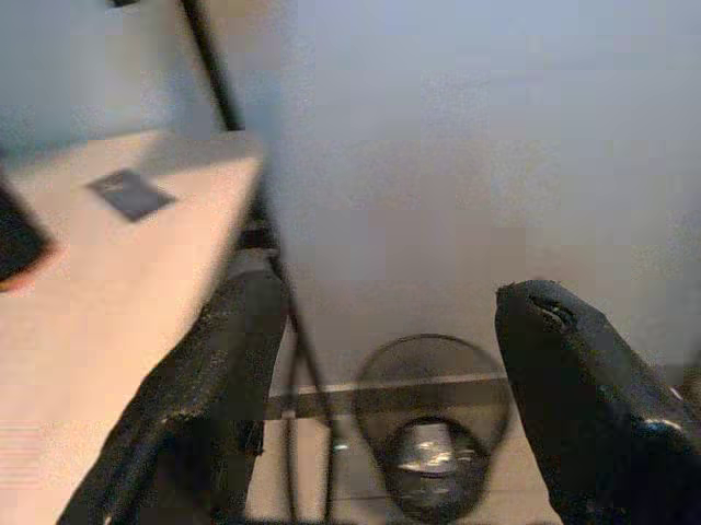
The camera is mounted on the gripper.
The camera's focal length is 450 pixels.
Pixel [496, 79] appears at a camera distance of 52.9 centimeters.
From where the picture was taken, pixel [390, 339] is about 82.6 centimeters away.
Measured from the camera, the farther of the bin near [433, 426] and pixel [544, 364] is the bin near [433, 426].
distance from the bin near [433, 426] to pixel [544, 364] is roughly 86.3 centimeters
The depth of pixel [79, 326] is 32.5 centimeters.
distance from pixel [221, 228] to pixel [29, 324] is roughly 16.4 centimeters
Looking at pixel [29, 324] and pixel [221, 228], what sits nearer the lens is pixel [29, 324].
